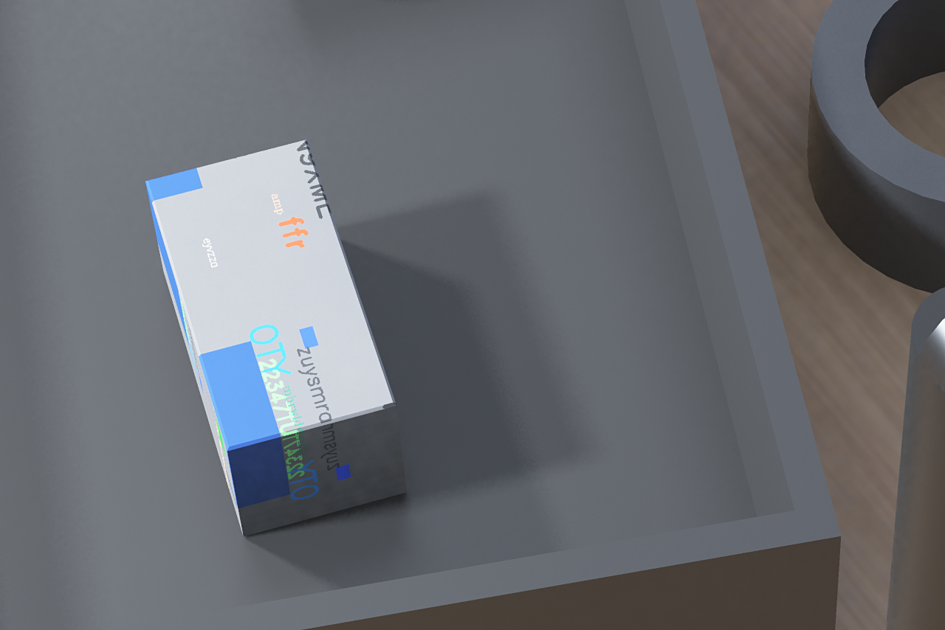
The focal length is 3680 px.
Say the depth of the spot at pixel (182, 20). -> It's roughly 122.1 centimetres from the lens.
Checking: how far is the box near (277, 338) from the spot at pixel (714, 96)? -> Looks like 14.9 centimetres.
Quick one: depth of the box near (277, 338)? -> The depth is 108.6 centimetres.
